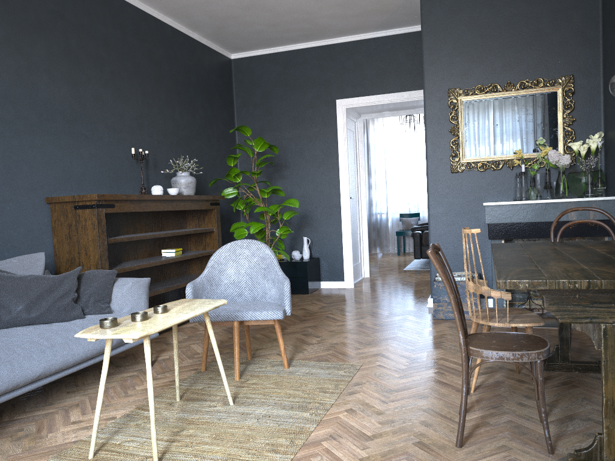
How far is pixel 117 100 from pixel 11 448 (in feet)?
10.4

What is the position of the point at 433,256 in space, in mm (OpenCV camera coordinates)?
(506, 68, 2143)

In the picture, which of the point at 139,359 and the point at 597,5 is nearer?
the point at 139,359

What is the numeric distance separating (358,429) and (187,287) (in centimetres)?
142

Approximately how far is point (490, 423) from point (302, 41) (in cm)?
520

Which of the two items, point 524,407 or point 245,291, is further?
point 245,291

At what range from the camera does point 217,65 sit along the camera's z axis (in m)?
6.45

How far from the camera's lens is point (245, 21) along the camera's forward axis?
18.5 feet

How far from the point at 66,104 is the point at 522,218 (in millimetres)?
3659

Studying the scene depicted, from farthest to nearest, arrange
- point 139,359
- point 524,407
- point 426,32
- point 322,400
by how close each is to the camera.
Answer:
point 426,32 → point 139,359 → point 322,400 → point 524,407

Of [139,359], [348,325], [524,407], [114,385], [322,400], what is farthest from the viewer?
[348,325]

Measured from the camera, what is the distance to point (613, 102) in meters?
4.20

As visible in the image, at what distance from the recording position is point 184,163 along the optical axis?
18.6ft

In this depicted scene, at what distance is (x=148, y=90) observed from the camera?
509 centimetres

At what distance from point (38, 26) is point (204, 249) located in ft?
8.26

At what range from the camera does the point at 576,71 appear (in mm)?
4573

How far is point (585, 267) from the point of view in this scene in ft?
6.58

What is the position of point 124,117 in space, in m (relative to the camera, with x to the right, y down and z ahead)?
(-1.63, -1.08, 4.74)

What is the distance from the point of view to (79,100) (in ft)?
13.8

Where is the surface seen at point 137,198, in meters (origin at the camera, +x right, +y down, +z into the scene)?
(-1.32, -0.31, 4.12)

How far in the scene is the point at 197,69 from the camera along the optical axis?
5980 mm

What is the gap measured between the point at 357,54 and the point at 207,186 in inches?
92.5

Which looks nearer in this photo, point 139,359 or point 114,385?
point 114,385
